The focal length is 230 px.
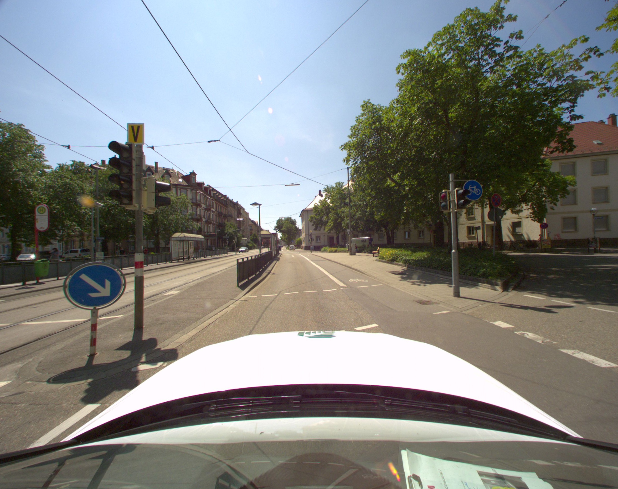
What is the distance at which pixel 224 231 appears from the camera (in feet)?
230

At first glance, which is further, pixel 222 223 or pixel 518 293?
pixel 222 223

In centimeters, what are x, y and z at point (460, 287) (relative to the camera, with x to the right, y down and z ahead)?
(496, 148, 777)

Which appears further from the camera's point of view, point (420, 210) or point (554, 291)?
point (420, 210)

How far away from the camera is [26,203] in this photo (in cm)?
1710

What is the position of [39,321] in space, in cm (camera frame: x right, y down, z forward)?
(-586, 165, 494)

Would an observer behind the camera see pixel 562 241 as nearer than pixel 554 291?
No

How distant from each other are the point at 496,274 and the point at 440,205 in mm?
3487

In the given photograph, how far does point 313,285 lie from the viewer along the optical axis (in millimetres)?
8893

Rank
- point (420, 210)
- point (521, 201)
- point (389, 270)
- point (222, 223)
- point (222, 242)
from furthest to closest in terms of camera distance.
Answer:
point (222, 242)
point (222, 223)
point (521, 201)
point (420, 210)
point (389, 270)

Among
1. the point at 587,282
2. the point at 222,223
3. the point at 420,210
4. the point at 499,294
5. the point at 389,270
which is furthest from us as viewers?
the point at 222,223

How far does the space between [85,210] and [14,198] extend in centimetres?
563

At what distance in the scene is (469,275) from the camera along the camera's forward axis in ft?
28.5

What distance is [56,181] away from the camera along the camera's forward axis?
19973 millimetres

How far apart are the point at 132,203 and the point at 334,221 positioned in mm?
28110

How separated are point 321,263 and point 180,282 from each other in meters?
10.7

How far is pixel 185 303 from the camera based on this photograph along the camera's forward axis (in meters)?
6.10

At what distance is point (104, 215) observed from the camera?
26371 mm

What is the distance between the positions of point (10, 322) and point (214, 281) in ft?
16.0

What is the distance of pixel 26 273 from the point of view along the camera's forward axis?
1003 cm

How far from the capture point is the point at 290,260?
2242 cm

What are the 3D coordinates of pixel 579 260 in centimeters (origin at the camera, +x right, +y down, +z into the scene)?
(1619, 103, 1408)

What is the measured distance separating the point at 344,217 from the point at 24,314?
118 feet
